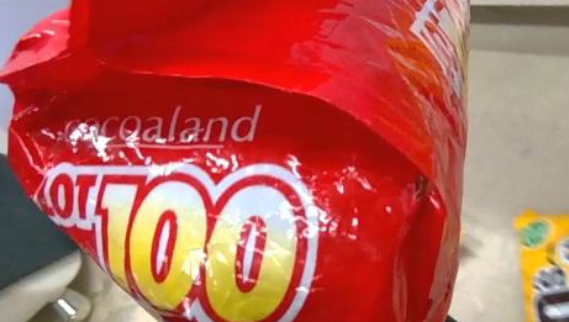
- depth check: the point at <537, 64> vs the point at <290, 36>, which is farther
Answer in JSON.
- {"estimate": "point at <537, 64>"}
- is the point at <91, 189> closer than 0.044 meters to the camera
Answer in JSON.
- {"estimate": false}
- How far is the point at <290, 36> located from the point at <91, 189> (meters)? Answer in JSON.
- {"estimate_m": 0.035}
